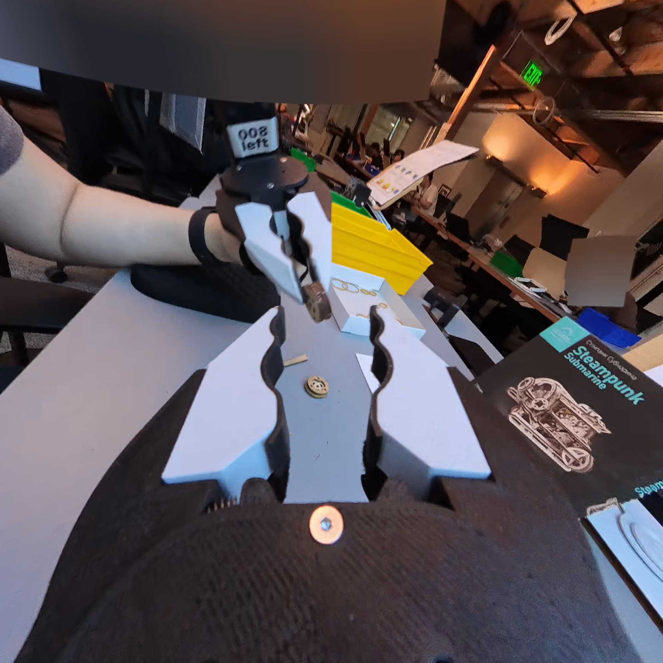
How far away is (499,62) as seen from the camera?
4.066 m

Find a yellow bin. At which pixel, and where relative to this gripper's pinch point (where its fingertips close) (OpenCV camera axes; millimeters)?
(373, 247), offset (89, -161, 424)

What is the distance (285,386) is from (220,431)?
241mm

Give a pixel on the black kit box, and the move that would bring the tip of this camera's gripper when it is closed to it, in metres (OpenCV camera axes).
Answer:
(574, 394), offset (0.297, 0.090, 0.186)

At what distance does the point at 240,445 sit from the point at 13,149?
0.397m

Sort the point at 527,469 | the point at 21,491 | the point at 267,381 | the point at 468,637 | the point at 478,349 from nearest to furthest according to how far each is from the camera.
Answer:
the point at 468,637
the point at 527,469
the point at 267,381
the point at 21,491
the point at 478,349

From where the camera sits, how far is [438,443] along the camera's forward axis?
0.068 meters

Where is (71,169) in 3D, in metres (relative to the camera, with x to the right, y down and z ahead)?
(-0.793, -0.496, 0.849)

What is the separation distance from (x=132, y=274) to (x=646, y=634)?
642mm

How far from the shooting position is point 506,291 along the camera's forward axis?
2101 mm

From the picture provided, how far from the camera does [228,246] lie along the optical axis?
303mm

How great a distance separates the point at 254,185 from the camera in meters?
0.226

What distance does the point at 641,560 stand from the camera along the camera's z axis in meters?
0.328

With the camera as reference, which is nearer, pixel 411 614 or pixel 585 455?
pixel 411 614

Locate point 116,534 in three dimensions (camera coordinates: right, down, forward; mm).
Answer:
(-41, 38, 52)

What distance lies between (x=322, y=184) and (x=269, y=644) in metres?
0.261

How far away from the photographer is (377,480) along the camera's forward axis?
0.255 m

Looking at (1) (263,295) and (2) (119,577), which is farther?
(1) (263,295)

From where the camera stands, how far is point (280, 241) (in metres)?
0.195

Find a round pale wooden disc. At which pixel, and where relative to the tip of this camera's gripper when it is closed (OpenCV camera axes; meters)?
(316, 386), offset (-0.016, 0.077, 0.170)
